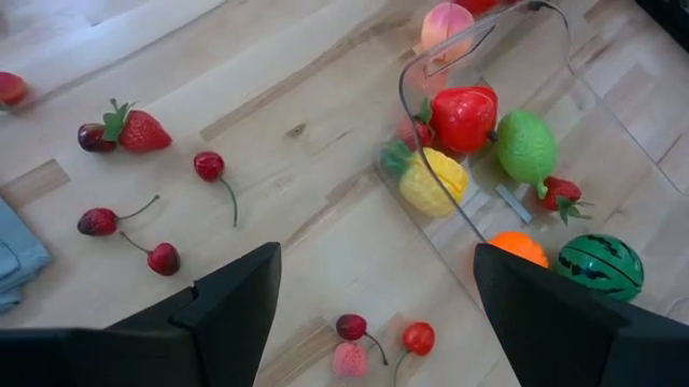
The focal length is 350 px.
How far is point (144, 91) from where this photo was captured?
290mm

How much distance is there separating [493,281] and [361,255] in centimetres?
19.9

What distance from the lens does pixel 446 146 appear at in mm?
323

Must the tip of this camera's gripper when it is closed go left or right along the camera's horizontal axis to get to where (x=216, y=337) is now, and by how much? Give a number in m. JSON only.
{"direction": "left", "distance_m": 0.035}

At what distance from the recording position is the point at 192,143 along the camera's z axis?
28.7 centimetres

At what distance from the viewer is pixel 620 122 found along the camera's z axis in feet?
1.282

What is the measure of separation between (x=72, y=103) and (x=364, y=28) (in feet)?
0.880

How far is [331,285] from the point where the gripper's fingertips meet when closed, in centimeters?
17.8

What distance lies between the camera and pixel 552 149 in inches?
11.87

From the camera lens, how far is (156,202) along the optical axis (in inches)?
10.57

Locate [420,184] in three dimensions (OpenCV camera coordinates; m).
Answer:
(0.058, -0.010, 0.278)

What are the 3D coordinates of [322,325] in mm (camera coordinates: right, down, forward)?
(-19, 99, 269)

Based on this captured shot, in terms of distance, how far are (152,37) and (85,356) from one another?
34.4 centimetres

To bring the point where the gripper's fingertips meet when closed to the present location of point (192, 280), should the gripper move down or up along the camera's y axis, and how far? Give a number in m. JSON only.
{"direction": "down", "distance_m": 0.043}

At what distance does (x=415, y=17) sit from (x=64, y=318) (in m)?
0.407

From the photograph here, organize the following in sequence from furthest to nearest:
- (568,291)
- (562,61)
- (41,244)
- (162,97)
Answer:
(562,61), (162,97), (41,244), (568,291)

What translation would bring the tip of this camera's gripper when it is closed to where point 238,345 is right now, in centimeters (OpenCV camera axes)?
(-3.4, 1.3, -3.5)

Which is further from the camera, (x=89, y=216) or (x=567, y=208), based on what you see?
(x=567, y=208)

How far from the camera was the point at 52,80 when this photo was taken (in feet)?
0.911

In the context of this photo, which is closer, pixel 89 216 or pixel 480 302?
pixel 89 216

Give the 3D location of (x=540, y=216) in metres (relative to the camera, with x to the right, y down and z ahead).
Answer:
(0.186, 0.019, 0.334)

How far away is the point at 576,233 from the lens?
0.338 metres

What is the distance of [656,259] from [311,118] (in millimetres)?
371

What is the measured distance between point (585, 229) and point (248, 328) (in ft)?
1.204

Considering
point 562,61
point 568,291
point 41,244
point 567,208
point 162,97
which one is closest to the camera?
point 568,291

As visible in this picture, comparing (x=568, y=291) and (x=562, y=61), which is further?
(x=562, y=61)

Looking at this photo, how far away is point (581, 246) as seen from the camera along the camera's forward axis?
0.281 m
